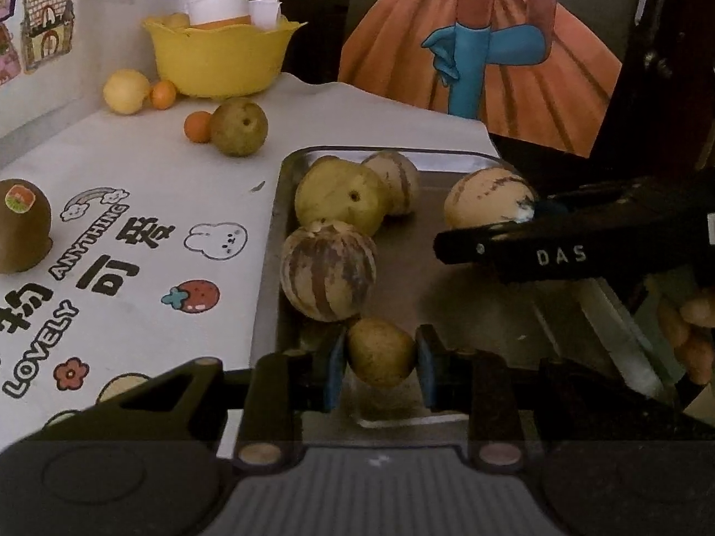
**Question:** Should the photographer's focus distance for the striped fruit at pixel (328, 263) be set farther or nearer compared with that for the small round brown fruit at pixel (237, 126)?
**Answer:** nearer

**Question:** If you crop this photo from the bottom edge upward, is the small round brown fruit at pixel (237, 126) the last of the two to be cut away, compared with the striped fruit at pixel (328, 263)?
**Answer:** yes

